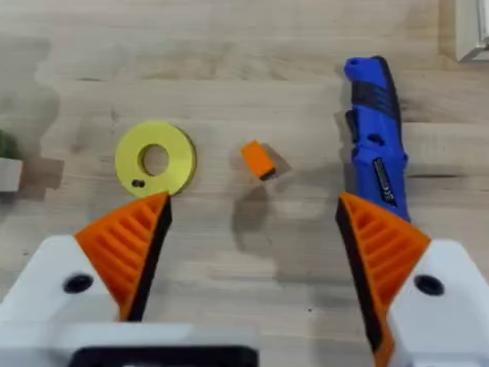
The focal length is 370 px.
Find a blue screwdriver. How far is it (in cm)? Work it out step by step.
Position in the image: (377, 133)
Edges: (352, 140), (402, 138)
Span in pixels = √((402 − 352)² + (140 − 138)²) = 50 px
Actual span ≈ 4.9 cm
Depth = focal length × actual span / span in pixels = 370 × 4.9 / 50 = 36.3 cm
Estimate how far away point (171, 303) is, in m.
0.43
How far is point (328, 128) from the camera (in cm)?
42.2
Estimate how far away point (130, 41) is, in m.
0.45
